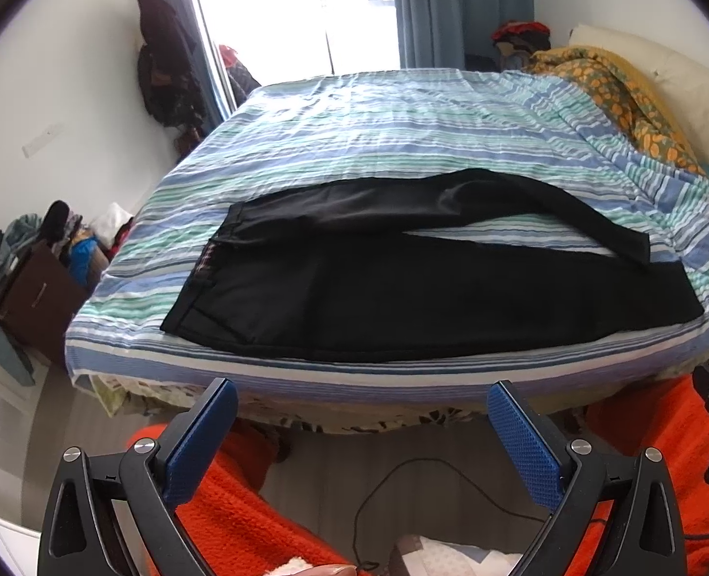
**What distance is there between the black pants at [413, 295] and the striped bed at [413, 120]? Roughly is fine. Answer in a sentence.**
The distance separating the black pants at [413, 295] and the striped bed at [413, 120] is roughly 0.72m.

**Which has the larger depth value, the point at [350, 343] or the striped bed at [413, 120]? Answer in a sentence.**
Given the point at [350, 343] and the striped bed at [413, 120], the farther one from the lens is the striped bed at [413, 120].

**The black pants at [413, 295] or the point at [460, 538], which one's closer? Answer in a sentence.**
Of the point at [460, 538] and the black pants at [413, 295], the shallower in depth is the black pants at [413, 295].

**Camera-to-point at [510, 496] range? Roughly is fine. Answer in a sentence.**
Seen from the camera, the point at [510, 496] lies at a depth of 0.53m.

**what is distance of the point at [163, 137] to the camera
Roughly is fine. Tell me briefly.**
The point at [163, 137] lies at roughly 2.02m from the camera.

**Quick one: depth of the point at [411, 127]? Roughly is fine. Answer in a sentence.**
The camera sees the point at [411, 127] at a depth of 0.78m.

